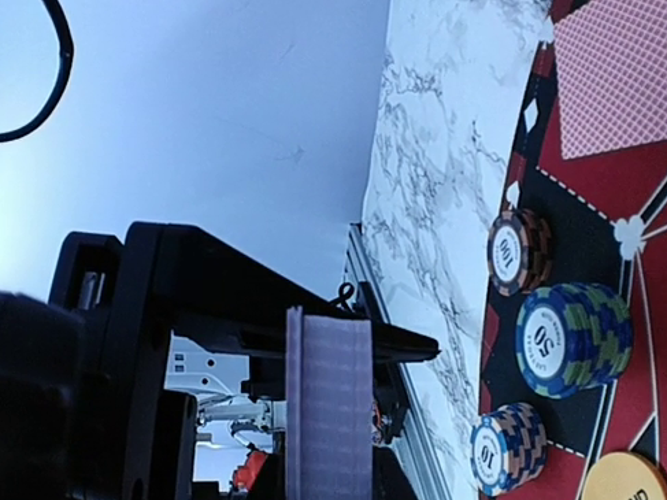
Tell me if point [581, 228] is beyond 3.1 inches from the camera.
Yes
Measure the straight-line distance from point [581, 228] to point [99, 100]. I need it in inches. Roughly is fine. Number only.
22
Which one is closer to the lens, point [586, 377] or point [496, 159], in this image?
point [586, 377]
